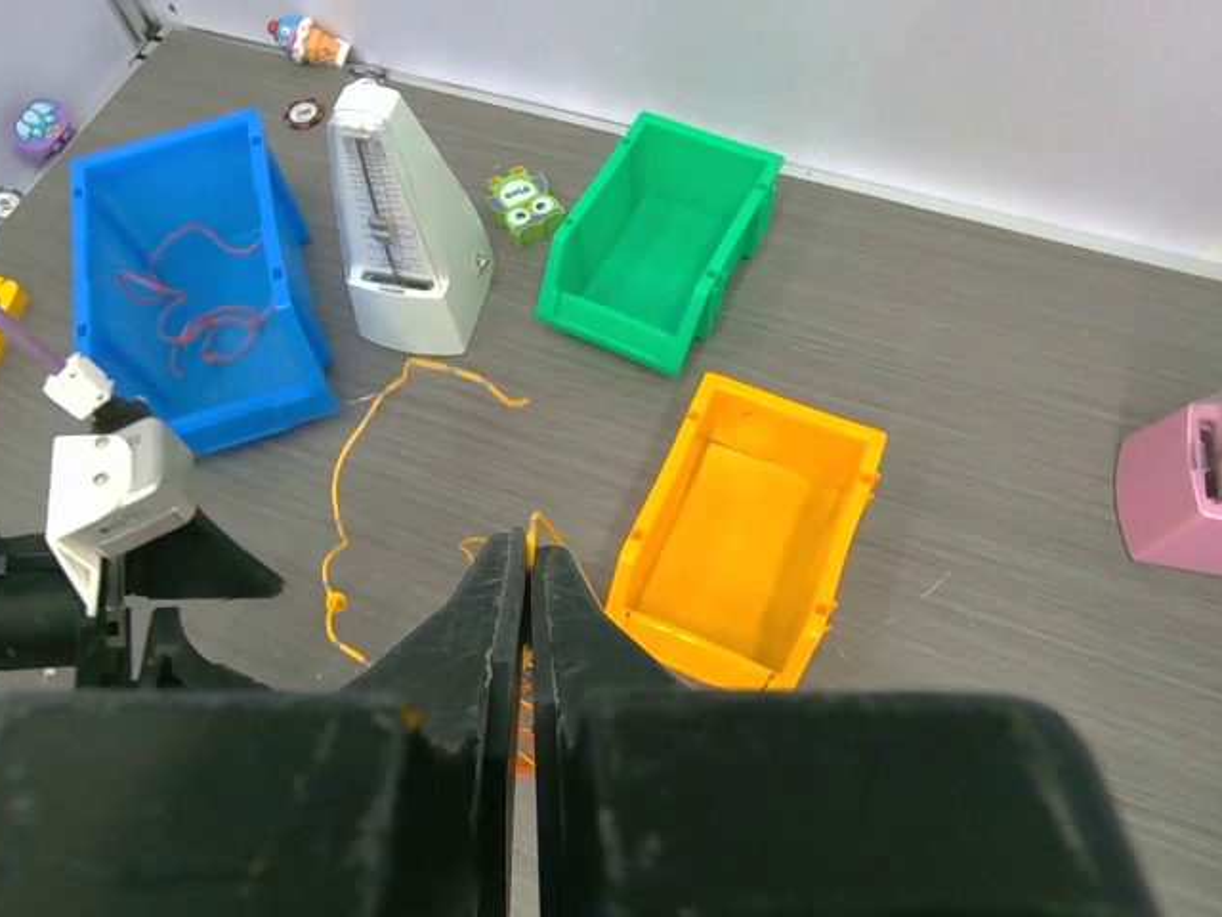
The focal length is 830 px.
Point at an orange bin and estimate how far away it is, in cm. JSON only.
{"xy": [858, 449], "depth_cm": 52.1}
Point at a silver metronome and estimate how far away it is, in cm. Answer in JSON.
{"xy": [388, 213], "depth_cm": 56.1}
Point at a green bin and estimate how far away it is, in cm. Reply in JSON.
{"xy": [703, 144], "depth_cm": 63.1}
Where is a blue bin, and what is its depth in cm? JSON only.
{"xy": [109, 213], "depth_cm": 66.0}
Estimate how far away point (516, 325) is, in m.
0.667
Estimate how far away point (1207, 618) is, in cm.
51.8
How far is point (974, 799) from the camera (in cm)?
3.2
